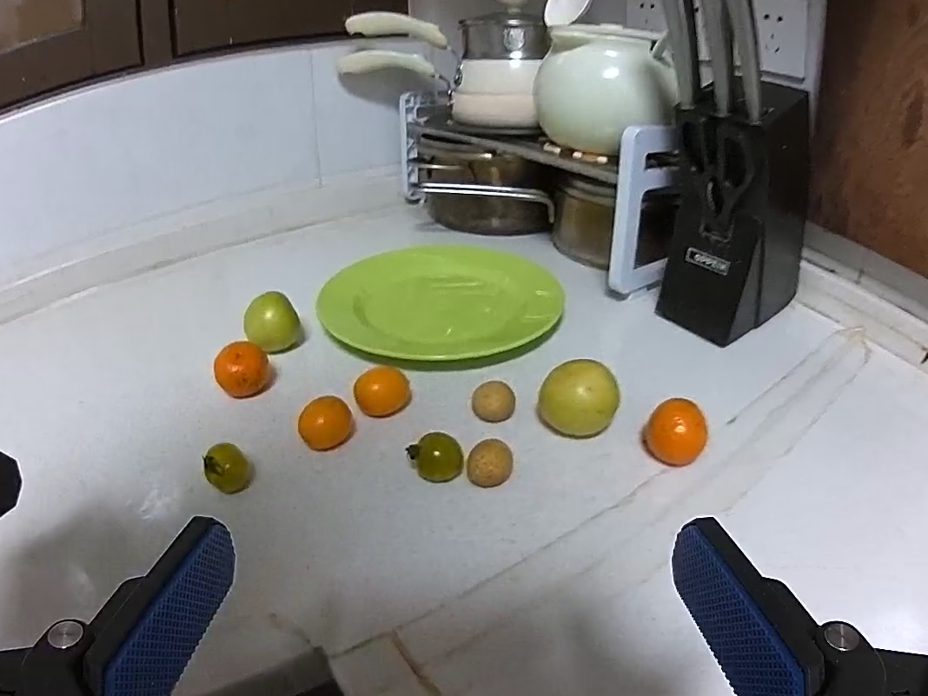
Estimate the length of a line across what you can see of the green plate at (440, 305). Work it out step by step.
Real size: about 22.0 cm
Edge pixels: (314, 304), (565, 304)
Size in the image = 565 - 314 = 251 px
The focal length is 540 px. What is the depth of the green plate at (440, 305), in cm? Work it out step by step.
Distance = focal length * real size / size in the image = 540 * 22.0 / 251 = 47.3 cm
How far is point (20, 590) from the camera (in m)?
0.215
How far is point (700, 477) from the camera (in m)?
0.304
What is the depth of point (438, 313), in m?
0.478
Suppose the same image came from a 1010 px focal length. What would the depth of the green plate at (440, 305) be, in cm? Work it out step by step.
Distance = focal length * real size / size in the image = 1010 * 22.0 / 251 = 88.5 cm
